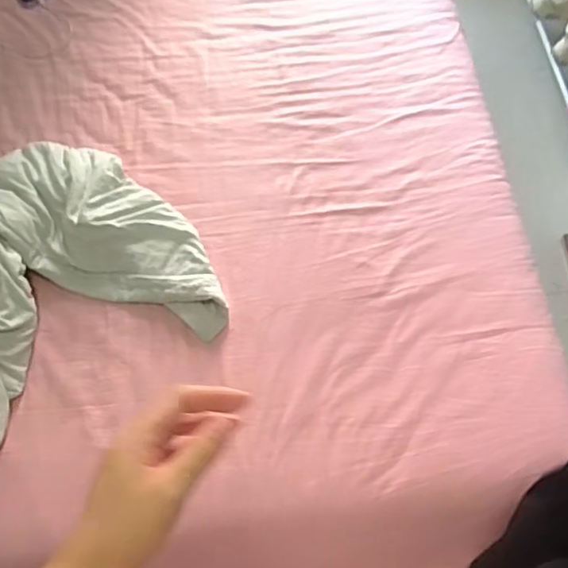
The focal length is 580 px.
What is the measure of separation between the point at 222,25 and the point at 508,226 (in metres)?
0.787

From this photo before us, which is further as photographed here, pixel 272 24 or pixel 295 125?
pixel 272 24

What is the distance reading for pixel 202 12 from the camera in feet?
4.528

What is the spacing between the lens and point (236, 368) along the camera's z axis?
99.6cm

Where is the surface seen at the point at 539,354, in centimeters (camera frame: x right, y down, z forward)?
(44.3, 12.3, 97.9)

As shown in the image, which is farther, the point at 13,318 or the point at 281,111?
the point at 281,111

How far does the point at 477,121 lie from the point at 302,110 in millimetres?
367

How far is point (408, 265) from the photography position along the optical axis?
3.487 feet

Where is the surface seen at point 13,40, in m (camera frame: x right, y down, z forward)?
(-0.602, -0.537, 1.357)

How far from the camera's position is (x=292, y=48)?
1336 millimetres

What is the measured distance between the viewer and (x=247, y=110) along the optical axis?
1.255 meters

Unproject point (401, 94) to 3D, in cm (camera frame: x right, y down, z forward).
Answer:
(25.2, -40.0, 126.0)

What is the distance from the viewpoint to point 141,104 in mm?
1271

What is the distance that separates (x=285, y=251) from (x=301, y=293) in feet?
0.295

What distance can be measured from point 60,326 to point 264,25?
818 mm

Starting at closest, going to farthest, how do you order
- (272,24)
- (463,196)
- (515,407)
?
(515,407) < (463,196) < (272,24)

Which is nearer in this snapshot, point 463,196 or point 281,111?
point 463,196

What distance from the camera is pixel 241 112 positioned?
125.2 cm

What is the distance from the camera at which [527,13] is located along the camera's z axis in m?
2.185

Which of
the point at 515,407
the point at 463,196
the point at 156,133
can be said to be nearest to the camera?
the point at 515,407

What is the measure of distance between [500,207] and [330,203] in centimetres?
32.5

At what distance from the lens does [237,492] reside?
90.4cm

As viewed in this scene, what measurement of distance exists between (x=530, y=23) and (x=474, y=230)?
4.775ft
